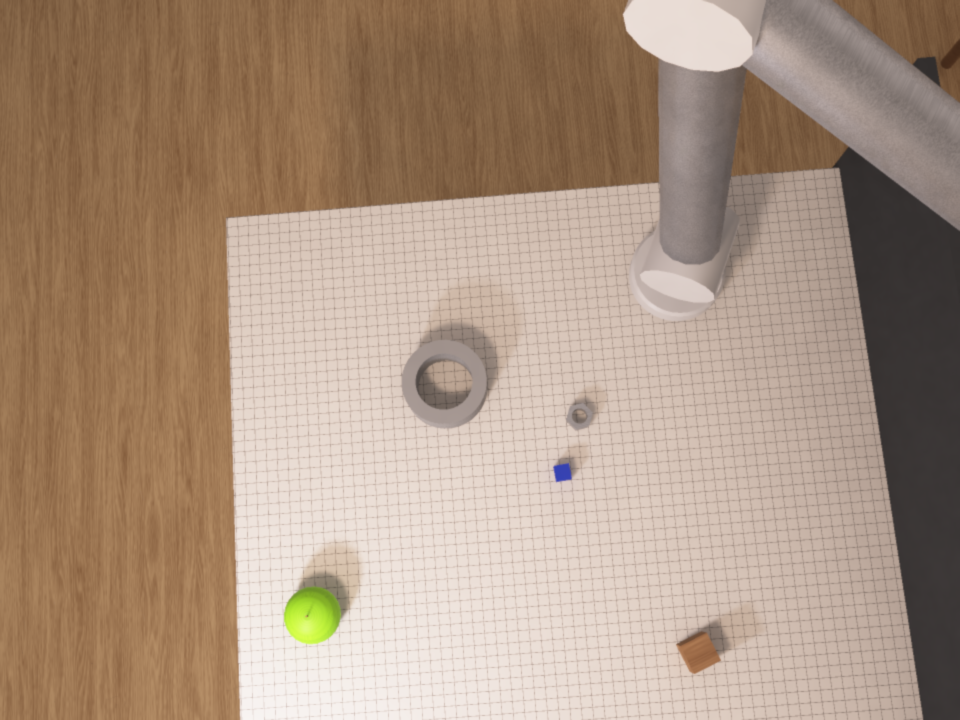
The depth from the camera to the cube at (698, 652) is 1.35 m.
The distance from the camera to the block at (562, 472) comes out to 1.42 m.
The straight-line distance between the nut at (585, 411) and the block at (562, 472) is 0.09 m.
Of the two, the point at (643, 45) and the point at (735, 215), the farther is the point at (735, 215).
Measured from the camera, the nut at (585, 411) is 1.44 m away.
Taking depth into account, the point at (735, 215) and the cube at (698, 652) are 0.55 m apart.
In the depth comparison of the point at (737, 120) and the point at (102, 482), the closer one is the point at (737, 120).
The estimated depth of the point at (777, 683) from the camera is 1.37 m.
